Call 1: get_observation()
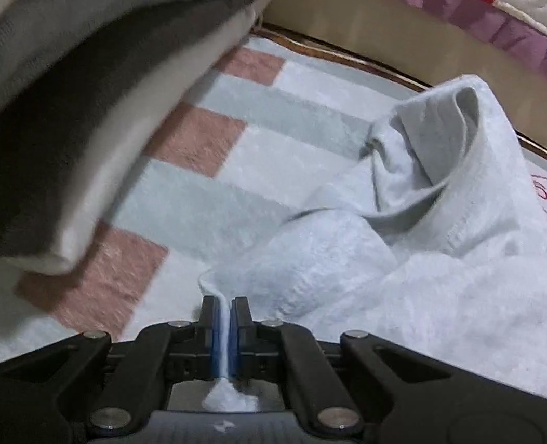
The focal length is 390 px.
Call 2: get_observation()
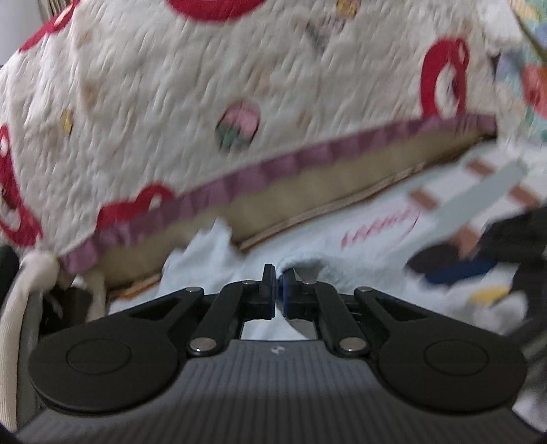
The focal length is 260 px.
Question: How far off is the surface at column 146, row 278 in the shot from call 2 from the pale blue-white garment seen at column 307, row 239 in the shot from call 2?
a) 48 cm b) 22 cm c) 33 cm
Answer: c

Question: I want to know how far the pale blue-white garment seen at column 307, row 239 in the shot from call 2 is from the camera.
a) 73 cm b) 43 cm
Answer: b

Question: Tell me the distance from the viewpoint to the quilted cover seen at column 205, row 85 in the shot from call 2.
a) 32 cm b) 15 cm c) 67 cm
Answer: a

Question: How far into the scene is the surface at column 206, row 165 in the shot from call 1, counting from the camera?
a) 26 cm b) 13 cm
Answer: a

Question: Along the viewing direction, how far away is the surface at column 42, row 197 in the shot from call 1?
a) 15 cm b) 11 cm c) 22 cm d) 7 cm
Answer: a

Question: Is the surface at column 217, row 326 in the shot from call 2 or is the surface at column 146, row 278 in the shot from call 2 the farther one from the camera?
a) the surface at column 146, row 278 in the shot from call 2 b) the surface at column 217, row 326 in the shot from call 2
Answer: a

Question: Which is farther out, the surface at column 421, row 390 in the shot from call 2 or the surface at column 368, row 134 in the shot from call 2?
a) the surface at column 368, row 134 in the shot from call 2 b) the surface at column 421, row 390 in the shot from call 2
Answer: a

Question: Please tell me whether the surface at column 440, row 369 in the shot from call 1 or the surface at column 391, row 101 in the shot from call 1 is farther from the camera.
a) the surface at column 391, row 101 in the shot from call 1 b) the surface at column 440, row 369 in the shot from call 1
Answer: a

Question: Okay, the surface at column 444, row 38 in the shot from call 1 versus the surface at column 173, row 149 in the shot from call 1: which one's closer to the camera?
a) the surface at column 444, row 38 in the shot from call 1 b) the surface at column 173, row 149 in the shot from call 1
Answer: b

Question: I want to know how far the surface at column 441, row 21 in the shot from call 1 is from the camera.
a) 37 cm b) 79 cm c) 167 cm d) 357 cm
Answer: a

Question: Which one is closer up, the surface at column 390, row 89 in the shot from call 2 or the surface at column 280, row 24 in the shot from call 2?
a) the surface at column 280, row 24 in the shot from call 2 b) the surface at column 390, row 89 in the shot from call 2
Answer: a

